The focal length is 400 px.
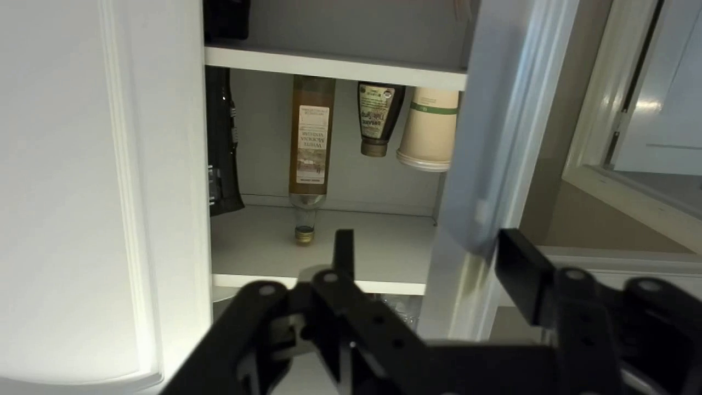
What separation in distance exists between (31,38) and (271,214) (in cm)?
41.6

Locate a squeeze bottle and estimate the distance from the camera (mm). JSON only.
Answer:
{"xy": [378, 113], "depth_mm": 571}

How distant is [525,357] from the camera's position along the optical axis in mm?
91

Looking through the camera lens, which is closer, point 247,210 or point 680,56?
point 247,210

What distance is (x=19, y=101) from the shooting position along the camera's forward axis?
0.394 meters

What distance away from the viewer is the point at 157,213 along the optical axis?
0.449 m

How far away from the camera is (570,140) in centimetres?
166.5

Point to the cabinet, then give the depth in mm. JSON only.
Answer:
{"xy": [378, 189], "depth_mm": 770}

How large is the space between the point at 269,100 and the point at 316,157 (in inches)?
7.51

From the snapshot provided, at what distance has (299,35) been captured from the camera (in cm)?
66.7

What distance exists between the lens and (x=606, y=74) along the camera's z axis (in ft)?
5.281

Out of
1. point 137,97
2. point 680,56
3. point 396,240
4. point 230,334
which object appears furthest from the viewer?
point 680,56

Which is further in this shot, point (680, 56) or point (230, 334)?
point (680, 56)

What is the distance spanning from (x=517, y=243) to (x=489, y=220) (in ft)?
0.053

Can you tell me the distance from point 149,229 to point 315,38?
0.407 m

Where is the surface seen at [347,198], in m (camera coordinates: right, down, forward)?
(-0.011, -0.004, 0.772)

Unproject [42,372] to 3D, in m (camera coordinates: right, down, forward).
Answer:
(-0.389, 0.215, 0.503)

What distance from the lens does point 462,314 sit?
0.567ft

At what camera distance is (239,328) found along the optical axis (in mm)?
99
